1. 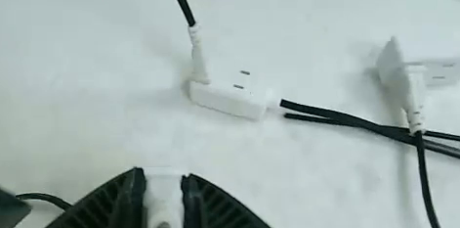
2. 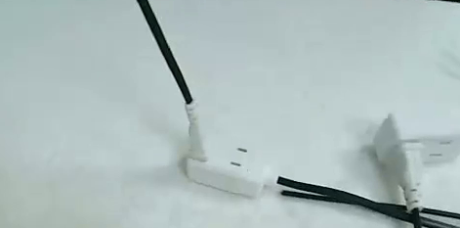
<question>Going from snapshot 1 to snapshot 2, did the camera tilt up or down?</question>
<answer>Up.</answer>
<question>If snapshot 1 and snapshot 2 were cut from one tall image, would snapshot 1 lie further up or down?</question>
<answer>Down.</answer>
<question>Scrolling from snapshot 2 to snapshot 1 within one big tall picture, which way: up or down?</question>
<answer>Down.</answer>
